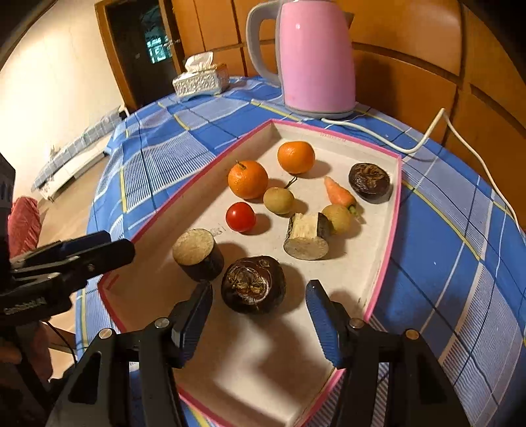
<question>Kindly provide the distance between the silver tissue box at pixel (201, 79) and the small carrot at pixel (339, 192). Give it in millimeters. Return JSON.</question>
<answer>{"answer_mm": 613}</answer>
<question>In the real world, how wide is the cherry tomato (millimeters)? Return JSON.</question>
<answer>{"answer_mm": 25}</answer>
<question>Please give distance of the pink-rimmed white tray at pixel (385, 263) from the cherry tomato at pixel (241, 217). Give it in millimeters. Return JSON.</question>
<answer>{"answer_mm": 118}</answer>
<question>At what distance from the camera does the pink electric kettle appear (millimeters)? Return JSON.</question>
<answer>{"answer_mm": 232}</answer>
